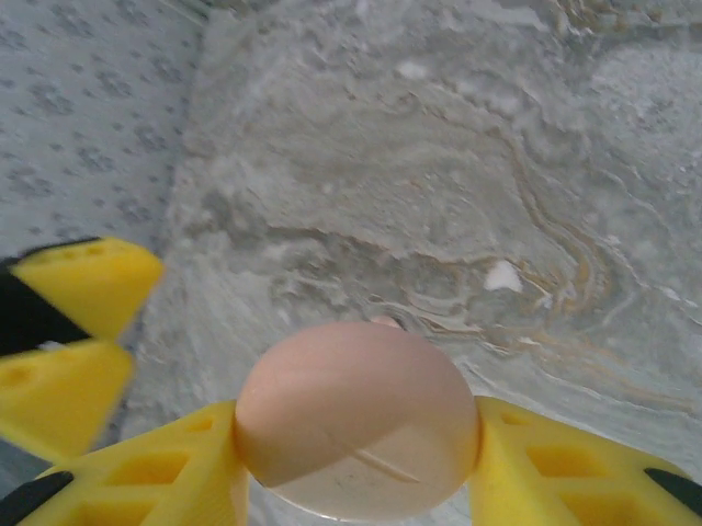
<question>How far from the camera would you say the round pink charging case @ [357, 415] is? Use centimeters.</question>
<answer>about 7.3 centimeters</answer>
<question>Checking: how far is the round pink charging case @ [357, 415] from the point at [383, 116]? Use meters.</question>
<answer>about 0.298 meters</answer>
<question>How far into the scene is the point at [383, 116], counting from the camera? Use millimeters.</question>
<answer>about 335 millimeters</answer>
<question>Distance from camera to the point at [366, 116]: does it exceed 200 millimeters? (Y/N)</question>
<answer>Y</answer>
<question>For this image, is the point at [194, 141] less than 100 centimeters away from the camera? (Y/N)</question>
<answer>Y</answer>
